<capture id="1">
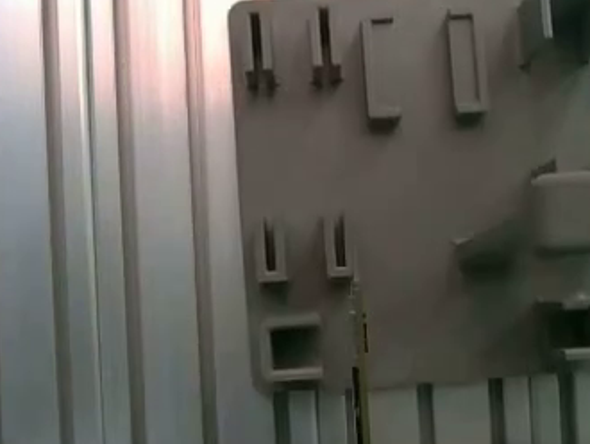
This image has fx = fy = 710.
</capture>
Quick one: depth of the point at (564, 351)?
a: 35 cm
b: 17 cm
a: 35 cm

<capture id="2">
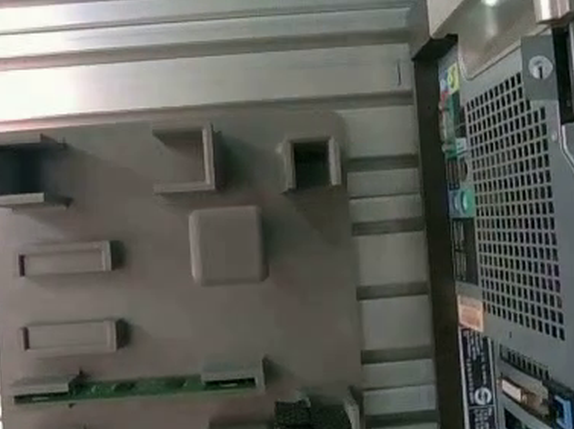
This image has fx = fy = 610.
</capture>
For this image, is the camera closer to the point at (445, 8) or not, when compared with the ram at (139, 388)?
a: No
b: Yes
b: Yes

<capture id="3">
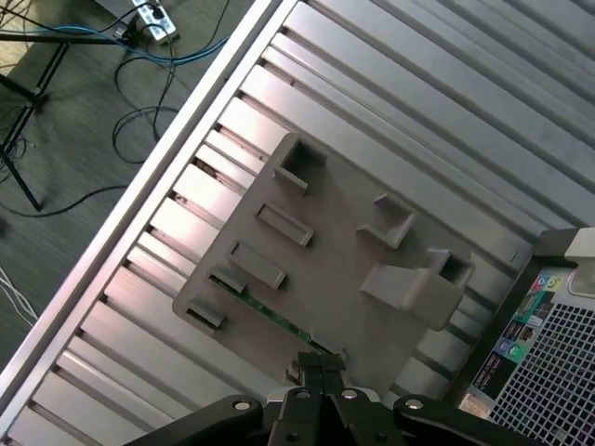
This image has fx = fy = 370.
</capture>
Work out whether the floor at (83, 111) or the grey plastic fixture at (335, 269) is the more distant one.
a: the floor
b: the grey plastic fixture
a: the floor

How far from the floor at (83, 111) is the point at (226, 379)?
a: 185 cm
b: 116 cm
b: 116 cm

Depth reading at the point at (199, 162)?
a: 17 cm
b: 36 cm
b: 36 cm

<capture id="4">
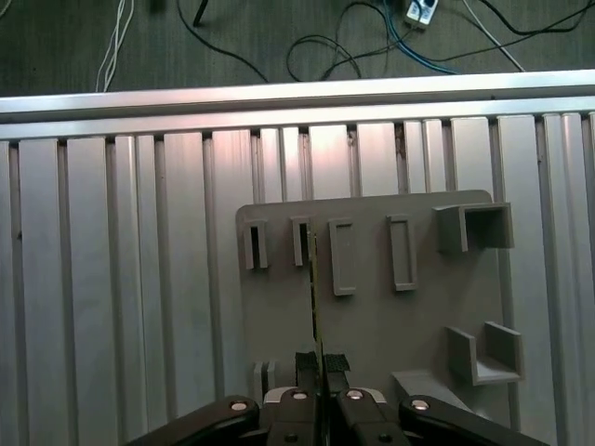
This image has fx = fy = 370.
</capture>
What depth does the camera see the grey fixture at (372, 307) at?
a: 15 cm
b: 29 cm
b: 29 cm

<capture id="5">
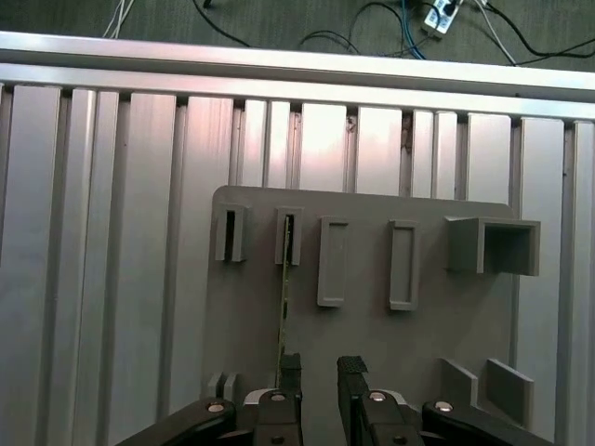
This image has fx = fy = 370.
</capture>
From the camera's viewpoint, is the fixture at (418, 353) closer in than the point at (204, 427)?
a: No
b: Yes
a: No

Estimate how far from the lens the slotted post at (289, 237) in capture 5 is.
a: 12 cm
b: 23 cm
b: 23 cm

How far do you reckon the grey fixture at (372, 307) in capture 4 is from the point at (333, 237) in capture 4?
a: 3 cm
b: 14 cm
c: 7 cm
c: 7 cm

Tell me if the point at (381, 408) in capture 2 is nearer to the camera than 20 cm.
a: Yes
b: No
b: No

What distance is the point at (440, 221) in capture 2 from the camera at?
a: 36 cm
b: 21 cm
a: 36 cm

